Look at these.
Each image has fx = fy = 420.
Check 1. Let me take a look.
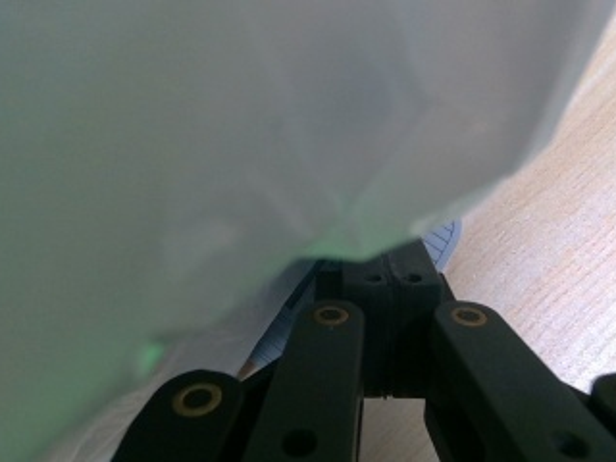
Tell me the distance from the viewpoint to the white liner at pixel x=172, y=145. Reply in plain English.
Maybe 0.117 metres.
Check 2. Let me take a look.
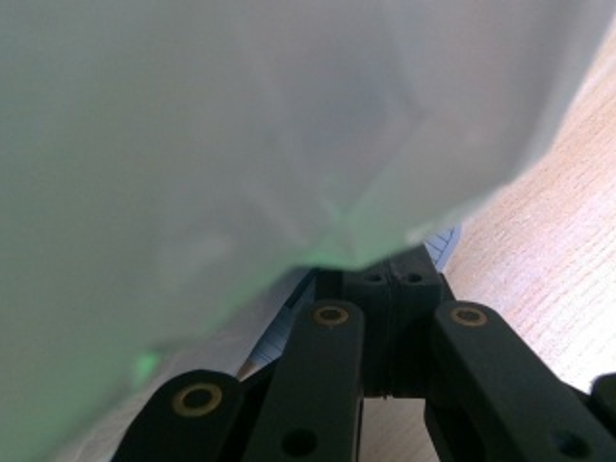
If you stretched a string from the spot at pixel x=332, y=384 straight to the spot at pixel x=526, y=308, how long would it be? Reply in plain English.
It's about 0.078 metres.
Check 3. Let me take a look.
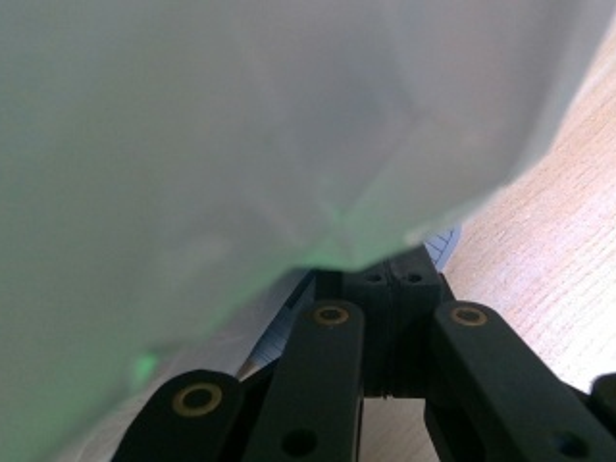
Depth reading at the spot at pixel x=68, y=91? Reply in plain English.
Its depth is about 0.148 metres.
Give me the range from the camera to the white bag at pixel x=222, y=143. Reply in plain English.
Looks like 0.139 metres.
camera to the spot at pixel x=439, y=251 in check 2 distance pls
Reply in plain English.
The depth is 0.111 metres.
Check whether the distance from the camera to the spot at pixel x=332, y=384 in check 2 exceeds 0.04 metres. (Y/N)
Y.
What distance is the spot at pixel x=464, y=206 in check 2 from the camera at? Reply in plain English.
I'd say 0.119 metres.
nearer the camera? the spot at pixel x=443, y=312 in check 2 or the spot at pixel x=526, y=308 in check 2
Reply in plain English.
The spot at pixel x=443, y=312 in check 2 is nearer.
